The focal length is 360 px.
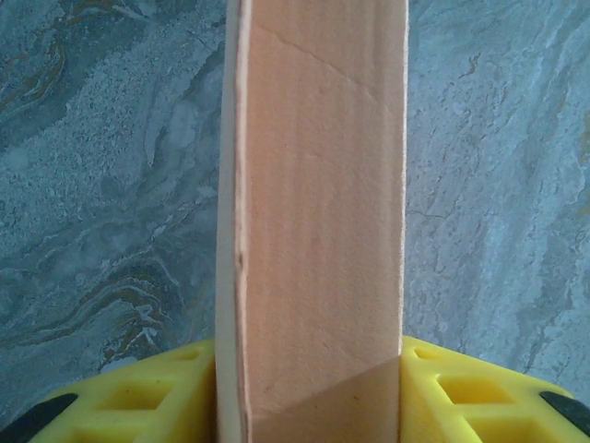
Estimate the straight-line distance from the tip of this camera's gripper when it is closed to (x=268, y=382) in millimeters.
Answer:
24

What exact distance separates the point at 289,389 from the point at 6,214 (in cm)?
20.0

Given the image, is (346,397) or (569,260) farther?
(569,260)

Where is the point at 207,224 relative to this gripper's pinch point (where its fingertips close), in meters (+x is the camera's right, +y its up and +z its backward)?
(-0.048, 0.034, -0.092)

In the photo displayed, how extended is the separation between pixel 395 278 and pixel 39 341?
0.651ft

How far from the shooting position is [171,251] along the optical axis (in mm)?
185

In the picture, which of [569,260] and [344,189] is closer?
[344,189]

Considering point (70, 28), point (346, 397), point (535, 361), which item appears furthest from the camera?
point (70, 28)

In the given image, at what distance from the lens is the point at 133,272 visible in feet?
0.61

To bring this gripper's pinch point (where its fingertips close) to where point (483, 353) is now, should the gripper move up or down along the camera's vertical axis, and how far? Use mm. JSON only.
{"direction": "down", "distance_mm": 28}

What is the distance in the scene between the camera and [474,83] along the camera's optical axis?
0.18m

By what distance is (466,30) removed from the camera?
0.18 meters

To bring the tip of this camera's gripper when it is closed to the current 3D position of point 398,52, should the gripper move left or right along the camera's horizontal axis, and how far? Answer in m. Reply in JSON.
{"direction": "right", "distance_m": 0.020}

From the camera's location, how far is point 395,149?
76 mm

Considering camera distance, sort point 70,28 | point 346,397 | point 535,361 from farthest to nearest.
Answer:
point 70,28 → point 535,361 → point 346,397

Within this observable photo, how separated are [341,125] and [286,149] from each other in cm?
1.3

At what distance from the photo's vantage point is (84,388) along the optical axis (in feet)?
0.22

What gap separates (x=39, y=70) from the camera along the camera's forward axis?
0.19 meters

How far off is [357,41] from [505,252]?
0.470ft

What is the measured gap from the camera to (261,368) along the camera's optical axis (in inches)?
2.75

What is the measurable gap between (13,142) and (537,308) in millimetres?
283

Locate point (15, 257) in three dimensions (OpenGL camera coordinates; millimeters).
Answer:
(-151, -19, -190)

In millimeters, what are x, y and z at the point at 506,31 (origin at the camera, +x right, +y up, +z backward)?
(104, 95, -180)

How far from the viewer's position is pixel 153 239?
186 millimetres

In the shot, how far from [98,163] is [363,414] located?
181 millimetres

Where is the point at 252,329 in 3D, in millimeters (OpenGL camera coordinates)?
(-9, -21, -70)
